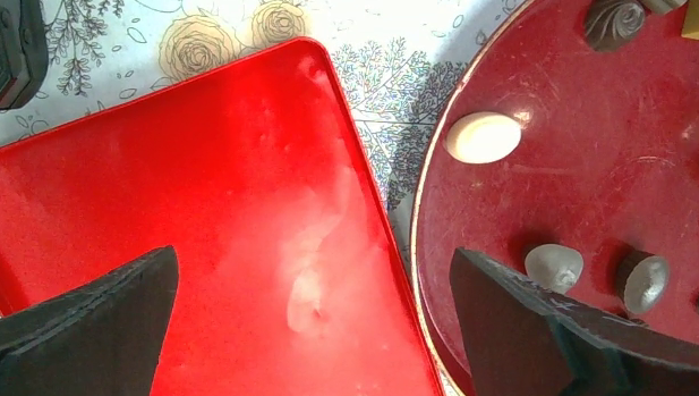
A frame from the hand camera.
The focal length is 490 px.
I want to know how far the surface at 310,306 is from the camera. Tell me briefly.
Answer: I'd say 27.5 cm.
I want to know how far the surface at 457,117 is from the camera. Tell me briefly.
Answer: I'd say 26.4 cm.
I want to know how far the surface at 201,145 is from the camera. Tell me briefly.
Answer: I'd say 24.3 cm.
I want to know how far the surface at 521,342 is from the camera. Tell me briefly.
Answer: I'd say 10.0 cm.
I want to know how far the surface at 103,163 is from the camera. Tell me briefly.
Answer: I'd say 23.5 cm.
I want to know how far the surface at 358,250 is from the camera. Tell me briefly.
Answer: I'd say 27.3 cm.
